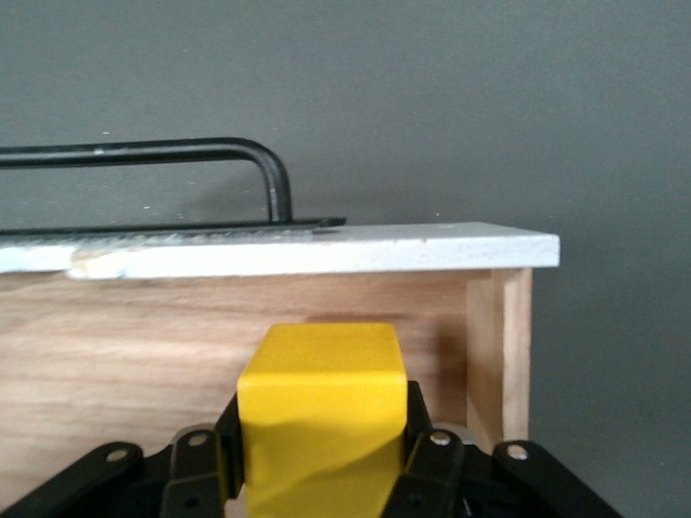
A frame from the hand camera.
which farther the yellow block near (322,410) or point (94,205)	Point (94,205).
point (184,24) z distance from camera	28 centimetres.
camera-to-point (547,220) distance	30 centimetres.
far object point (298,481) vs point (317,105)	Point (317,105).
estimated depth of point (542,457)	10 centimetres.
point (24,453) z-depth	19 centimetres.
